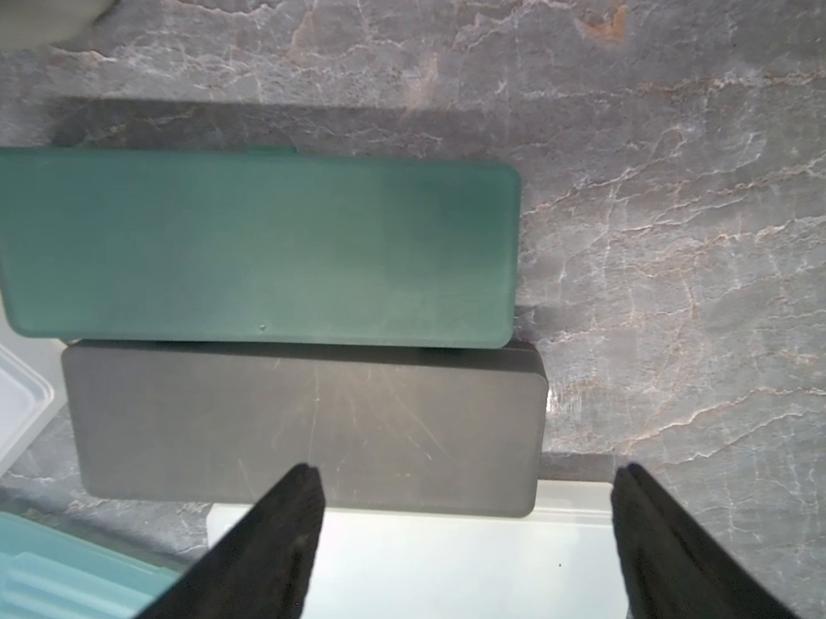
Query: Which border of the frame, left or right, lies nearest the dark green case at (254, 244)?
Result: Left.
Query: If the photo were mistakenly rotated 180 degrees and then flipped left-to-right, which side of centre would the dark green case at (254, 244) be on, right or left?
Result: Left.
